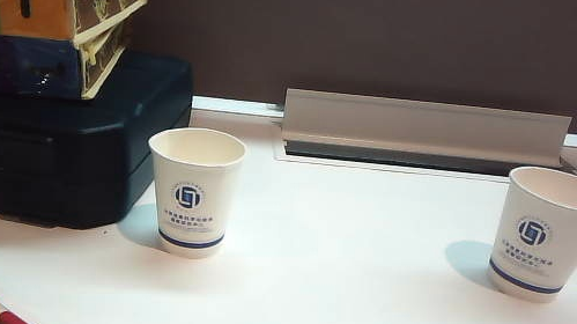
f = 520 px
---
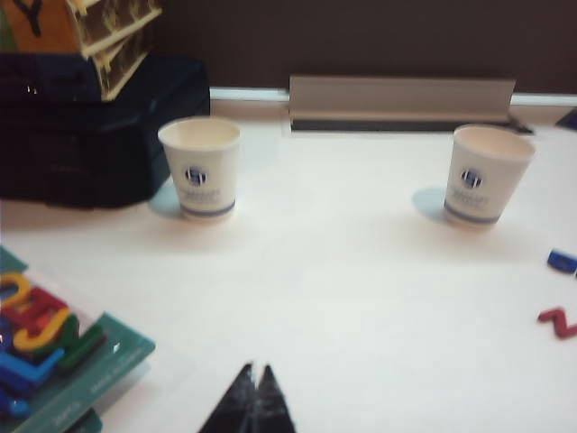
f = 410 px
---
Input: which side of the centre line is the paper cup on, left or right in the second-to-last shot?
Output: left
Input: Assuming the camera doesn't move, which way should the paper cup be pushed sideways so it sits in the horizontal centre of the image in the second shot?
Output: left
